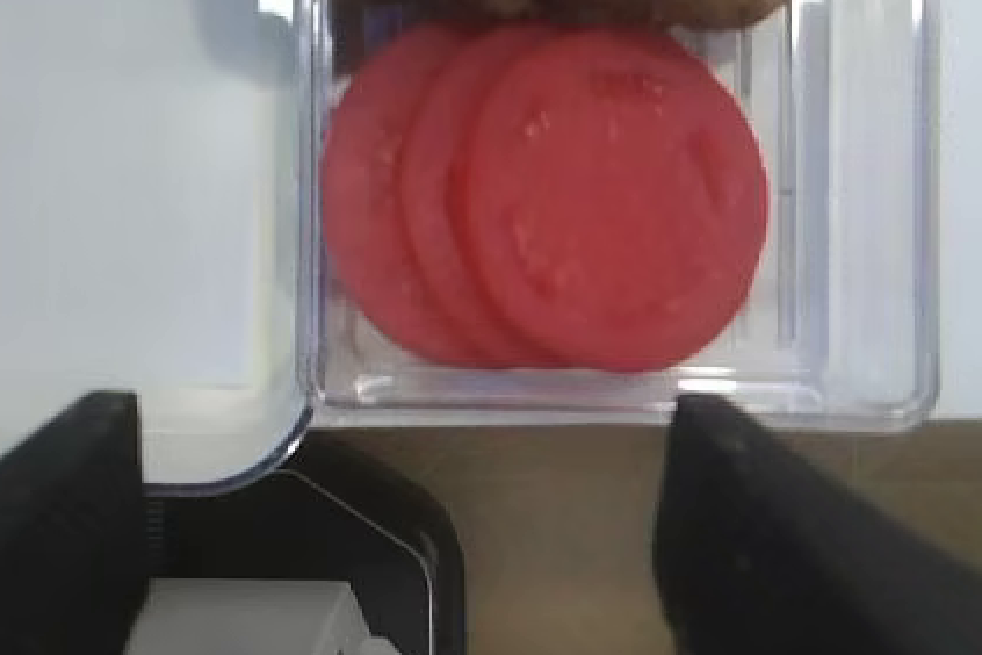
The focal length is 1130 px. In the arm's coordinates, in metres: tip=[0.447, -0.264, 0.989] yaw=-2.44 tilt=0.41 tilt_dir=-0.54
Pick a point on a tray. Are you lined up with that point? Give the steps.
Tray: at (832, 347)
Going straight down, the gripper lands at: (479, 367)
Error right in the image ~ 0.084 m
Error up in the image ~ 0.002 m
Image right, in the arm's axes = (cos(yaw), sin(yaw)) = (cos(-2.44), sin(-2.44)) = (-0.764, -0.645)
Image up, in the arm's axes = (-sin(yaw), cos(yaw)) = (0.645, -0.764)
Move = error right * image right + error up * image up = 0.084 * (-0.764, -0.645) + 0.002 * (0.645, -0.764) = (-0.063, -0.056) m
Target = tip + move = (0.447, -0.264) + (-0.063, -0.056) = (0.384, -0.320) m
Length of the move = sqrt((-0.063)**2 + (-0.056)**2) = 0.084 m
Lined up (within 0.02 m)? 0.084 >= 0.02, so no
